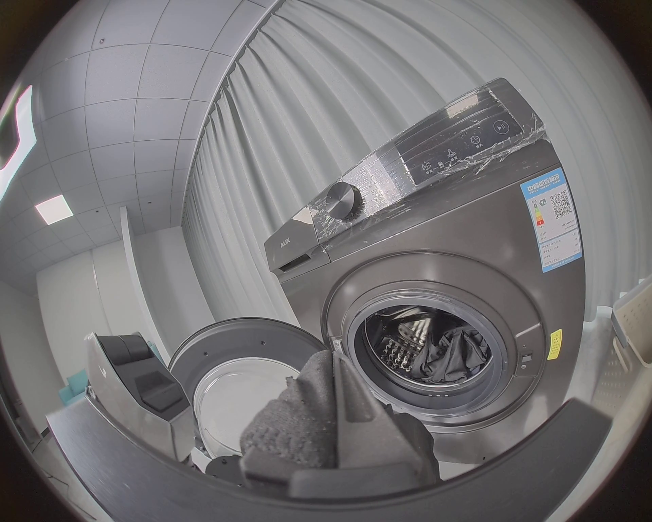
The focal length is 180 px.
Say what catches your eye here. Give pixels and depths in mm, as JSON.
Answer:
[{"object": "drum", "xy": [434, 352], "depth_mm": 379}]

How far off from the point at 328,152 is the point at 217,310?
3121 mm

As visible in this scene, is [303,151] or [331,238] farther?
[303,151]

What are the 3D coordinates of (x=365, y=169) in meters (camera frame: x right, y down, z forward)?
(0.058, -0.134, 0.239)

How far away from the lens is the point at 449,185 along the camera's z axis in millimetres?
173

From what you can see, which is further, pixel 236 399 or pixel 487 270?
pixel 236 399

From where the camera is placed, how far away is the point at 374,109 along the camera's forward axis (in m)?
0.594

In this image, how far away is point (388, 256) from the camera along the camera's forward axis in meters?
0.261

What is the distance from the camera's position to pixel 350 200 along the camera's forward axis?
0.820 feet

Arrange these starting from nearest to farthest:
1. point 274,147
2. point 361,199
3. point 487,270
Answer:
1. point 487,270
2. point 361,199
3. point 274,147

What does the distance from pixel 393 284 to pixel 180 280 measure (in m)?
4.104

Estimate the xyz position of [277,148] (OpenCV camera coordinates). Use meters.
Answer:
(-0.319, -0.732, 1.008)

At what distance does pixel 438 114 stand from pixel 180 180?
11.128 feet

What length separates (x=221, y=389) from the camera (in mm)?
293

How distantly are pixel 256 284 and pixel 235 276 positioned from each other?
414 millimetres

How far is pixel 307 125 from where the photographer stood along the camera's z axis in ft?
2.787

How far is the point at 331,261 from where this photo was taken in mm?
329

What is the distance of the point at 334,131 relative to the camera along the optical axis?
28.42 inches
